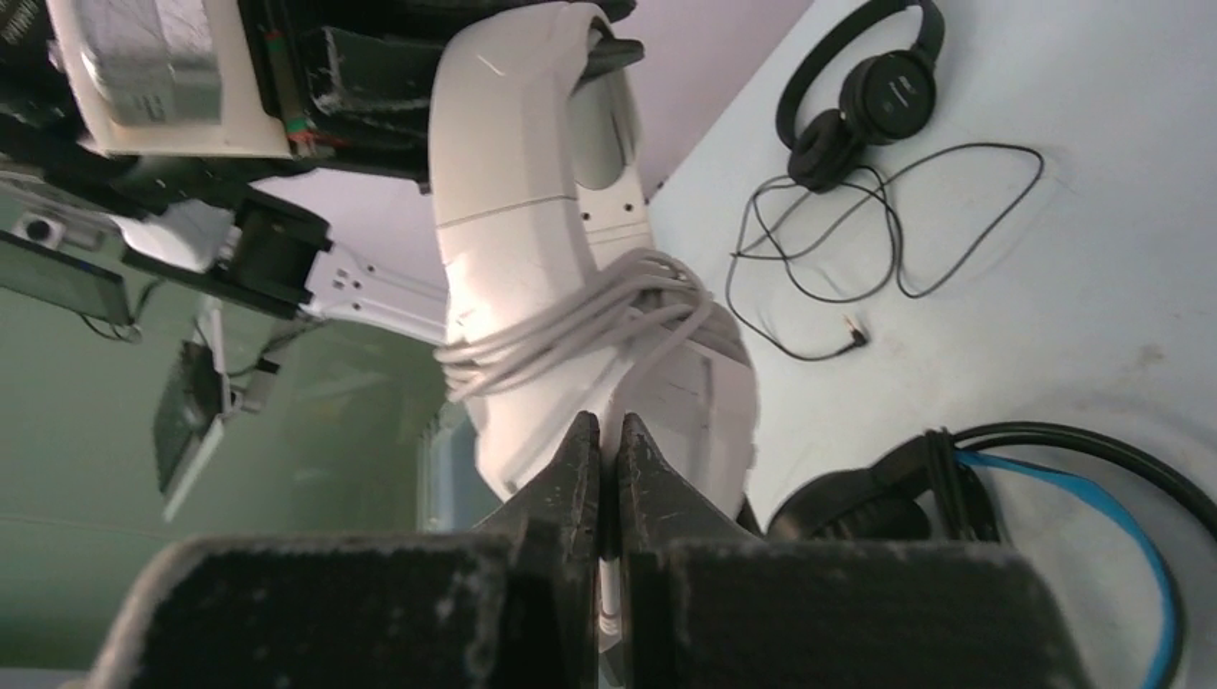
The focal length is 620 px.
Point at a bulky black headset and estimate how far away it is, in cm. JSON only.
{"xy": [889, 92], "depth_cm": 46.8}
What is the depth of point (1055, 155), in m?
0.398
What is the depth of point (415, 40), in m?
0.194
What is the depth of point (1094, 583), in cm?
31.1
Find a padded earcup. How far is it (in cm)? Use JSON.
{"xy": [825, 151], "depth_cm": 50.3}
